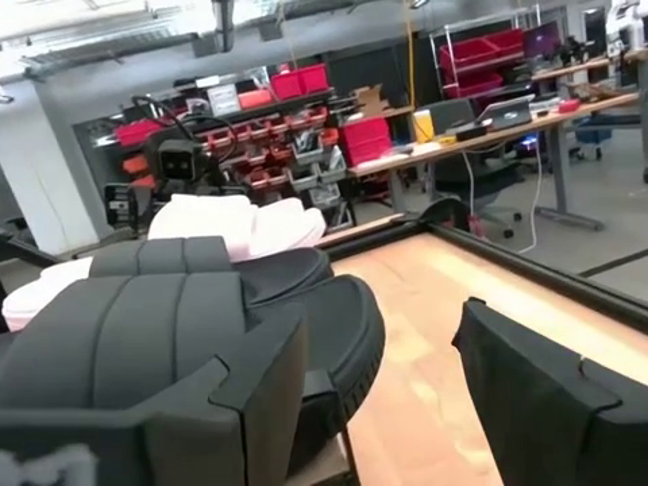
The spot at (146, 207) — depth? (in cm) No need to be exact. roughly 56 centimeters
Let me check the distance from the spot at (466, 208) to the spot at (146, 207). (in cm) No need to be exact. roughly 57 centimeters
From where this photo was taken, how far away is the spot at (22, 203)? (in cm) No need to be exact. roughly 495 centimeters
